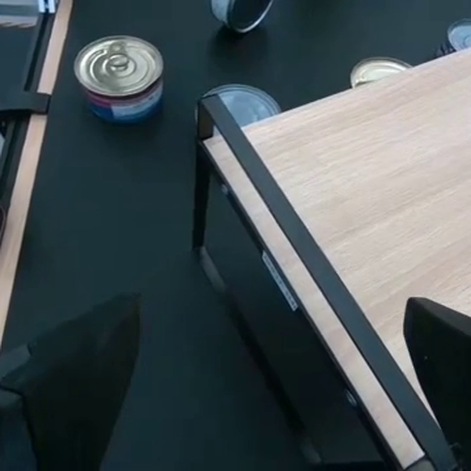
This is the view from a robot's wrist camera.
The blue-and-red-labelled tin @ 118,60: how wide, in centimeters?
8.1 centimeters
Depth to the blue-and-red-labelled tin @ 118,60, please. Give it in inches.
16.9 inches
